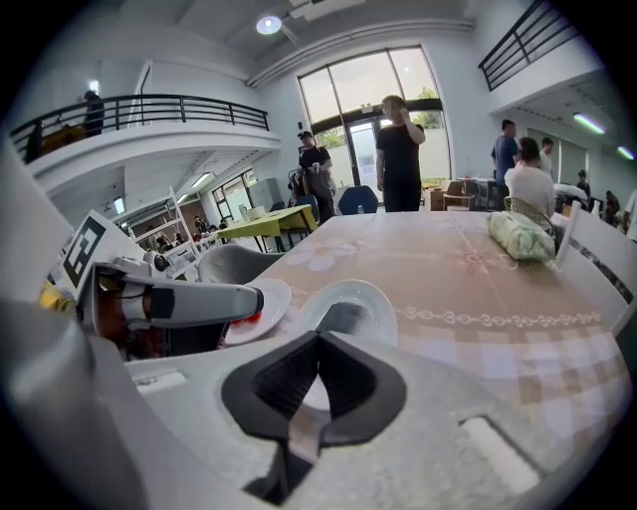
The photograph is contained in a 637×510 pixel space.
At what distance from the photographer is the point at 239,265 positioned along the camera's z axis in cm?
70.3

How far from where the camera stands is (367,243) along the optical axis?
37.0 centimetres

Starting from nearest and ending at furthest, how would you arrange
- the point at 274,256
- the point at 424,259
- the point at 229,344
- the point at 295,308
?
the point at 229,344
the point at 295,308
the point at 424,259
the point at 274,256

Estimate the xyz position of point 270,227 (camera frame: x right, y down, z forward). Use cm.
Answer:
(-44.5, -25.6, 131.4)

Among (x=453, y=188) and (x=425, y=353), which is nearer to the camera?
(x=425, y=353)

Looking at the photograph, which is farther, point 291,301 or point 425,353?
point 291,301

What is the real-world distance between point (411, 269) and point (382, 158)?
4.559 ft

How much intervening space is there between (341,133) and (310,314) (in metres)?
4.612

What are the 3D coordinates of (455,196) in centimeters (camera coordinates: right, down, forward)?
(266.8, -116.2, 224.6)

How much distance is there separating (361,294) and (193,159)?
468.9cm

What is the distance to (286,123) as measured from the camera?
3321 mm

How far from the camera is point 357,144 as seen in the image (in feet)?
11.076

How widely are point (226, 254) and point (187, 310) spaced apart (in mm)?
701

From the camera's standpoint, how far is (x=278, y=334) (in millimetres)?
186

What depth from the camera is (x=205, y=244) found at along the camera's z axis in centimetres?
340.0

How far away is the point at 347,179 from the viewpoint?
389.1cm

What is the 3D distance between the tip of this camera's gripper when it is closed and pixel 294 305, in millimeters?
134

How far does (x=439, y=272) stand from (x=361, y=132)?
4464mm

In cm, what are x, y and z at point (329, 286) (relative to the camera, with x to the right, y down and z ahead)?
(1.6, 4.7, 23.0)

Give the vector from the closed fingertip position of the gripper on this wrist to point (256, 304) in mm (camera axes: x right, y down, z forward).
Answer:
(-41, -16, 0)

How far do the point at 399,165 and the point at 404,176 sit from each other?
107mm

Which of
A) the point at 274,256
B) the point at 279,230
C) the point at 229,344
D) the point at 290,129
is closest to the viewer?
the point at 229,344

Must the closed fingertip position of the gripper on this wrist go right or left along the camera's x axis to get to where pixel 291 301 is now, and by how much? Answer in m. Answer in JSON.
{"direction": "left", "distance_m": 0.040}

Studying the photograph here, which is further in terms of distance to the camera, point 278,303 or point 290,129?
point 290,129

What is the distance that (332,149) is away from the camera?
3622 millimetres

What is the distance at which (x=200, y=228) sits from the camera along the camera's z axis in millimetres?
3642

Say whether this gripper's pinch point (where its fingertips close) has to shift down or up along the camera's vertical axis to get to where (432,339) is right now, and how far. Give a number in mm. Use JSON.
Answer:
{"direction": "down", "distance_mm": 39}
